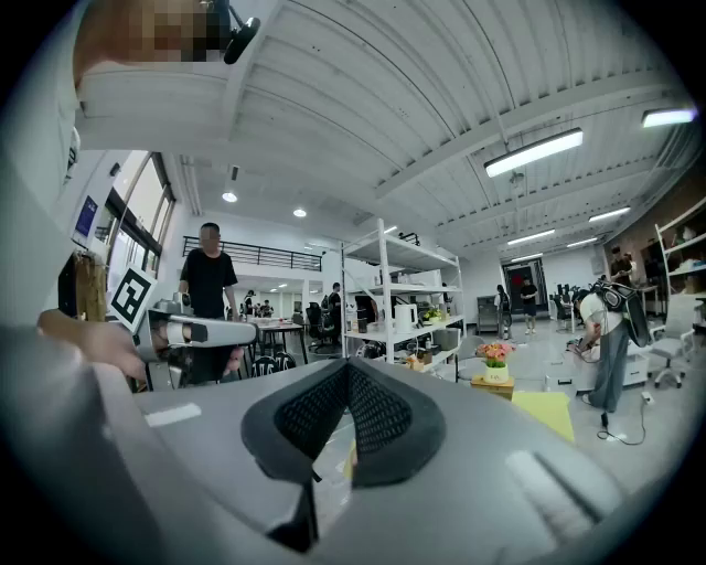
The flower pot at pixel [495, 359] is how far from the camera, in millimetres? Approx. 577 mm
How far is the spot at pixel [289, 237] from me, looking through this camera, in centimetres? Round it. Approx. 713 cm
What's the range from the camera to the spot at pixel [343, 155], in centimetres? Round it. Approx. 166 cm
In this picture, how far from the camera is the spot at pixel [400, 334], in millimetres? Approx. 1328 mm
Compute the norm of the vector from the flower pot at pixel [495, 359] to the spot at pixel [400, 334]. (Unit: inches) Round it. Approx. 31 in
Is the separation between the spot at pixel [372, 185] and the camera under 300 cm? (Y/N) Y
